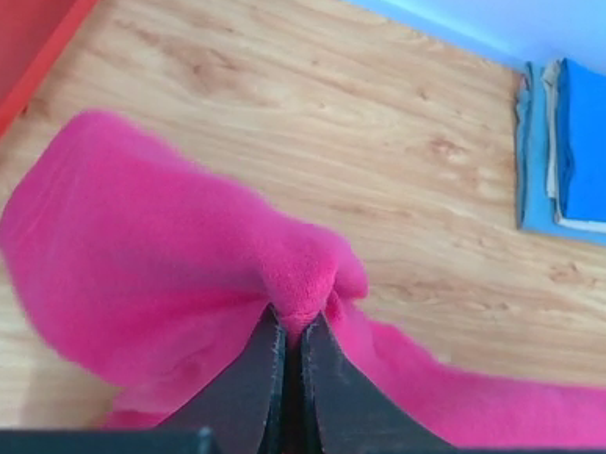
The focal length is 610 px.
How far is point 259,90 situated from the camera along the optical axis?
66.0 centimetres

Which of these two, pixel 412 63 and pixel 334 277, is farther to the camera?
pixel 412 63

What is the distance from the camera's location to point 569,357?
0.772 m

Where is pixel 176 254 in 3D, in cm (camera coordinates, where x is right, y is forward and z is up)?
(-3.6, 17.2, -0.8)

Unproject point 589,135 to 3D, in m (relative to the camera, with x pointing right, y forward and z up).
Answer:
(0.368, 0.786, 0.118)

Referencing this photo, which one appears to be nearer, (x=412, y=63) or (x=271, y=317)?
(x=271, y=317)

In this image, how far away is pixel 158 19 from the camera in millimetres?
626

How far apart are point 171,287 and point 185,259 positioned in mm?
12

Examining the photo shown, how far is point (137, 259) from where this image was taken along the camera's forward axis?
0.180 m

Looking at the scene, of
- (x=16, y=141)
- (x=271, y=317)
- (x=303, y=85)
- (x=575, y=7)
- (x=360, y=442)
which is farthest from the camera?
(x=575, y=7)

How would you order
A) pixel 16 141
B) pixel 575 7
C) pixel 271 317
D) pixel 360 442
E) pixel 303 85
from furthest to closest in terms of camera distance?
pixel 575 7 → pixel 303 85 → pixel 16 141 → pixel 271 317 → pixel 360 442

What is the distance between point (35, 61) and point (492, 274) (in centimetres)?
54.9

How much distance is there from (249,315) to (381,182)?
21.94 inches

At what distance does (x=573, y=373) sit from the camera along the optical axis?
0.768 meters

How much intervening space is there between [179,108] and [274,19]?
0.546ft

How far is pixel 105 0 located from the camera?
0.605 m

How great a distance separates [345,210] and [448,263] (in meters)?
0.146

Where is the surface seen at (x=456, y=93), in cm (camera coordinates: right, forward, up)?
(19.8, 79.2, 17.2)

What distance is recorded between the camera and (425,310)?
2.261 ft

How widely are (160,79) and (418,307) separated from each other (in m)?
0.369

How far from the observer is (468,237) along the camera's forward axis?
0.744m

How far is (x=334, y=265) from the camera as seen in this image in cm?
13.9

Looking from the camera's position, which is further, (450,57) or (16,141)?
(450,57)
